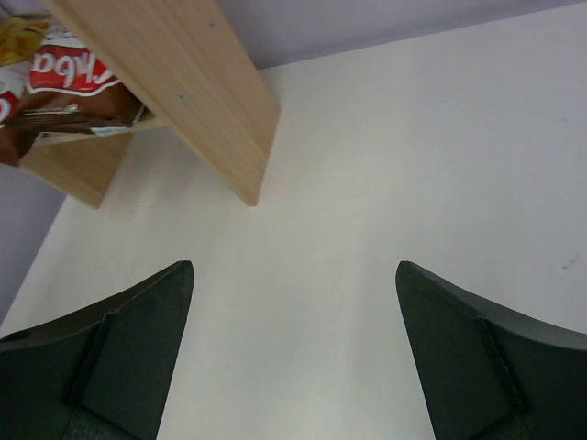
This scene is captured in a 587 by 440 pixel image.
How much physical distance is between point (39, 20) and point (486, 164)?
0.657 metres

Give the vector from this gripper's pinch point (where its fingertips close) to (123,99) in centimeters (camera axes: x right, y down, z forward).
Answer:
(-18.3, -15.2, 22.9)

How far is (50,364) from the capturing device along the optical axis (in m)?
0.065

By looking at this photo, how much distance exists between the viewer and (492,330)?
3.12 inches

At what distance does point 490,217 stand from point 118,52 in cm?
44.5

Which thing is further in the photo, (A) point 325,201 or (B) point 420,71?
(B) point 420,71

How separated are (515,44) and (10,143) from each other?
713 millimetres

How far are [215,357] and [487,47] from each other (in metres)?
0.610

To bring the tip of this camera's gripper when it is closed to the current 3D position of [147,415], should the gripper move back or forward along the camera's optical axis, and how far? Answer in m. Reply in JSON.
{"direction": "back", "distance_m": 0.044}

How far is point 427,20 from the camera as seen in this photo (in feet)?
1.946

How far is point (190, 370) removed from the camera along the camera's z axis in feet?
1.623

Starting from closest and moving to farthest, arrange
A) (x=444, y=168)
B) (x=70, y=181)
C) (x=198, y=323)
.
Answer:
(x=444, y=168) → (x=198, y=323) → (x=70, y=181)

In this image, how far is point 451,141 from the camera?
497mm

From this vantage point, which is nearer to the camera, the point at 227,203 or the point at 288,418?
the point at 288,418

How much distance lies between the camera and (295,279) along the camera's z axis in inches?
19.49

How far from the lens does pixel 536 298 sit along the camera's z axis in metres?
0.375

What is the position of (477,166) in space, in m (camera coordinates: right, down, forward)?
(0.236, -0.075, 0.466)

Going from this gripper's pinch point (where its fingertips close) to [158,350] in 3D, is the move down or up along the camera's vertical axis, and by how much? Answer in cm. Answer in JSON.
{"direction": "down", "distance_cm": 2.1}

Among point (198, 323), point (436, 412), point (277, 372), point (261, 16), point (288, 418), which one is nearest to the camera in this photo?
point (436, 412)

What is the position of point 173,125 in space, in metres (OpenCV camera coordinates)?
(-0.144, -0.115, 0.417)

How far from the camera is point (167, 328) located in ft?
0.398

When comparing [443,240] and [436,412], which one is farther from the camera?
[443,240]

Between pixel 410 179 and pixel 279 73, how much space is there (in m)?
0.372

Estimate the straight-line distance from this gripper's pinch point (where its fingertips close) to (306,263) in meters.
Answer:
0.352

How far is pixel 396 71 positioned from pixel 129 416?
2.035 ft

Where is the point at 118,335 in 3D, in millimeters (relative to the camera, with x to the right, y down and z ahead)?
(-45, 28, 89)

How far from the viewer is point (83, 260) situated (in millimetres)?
689
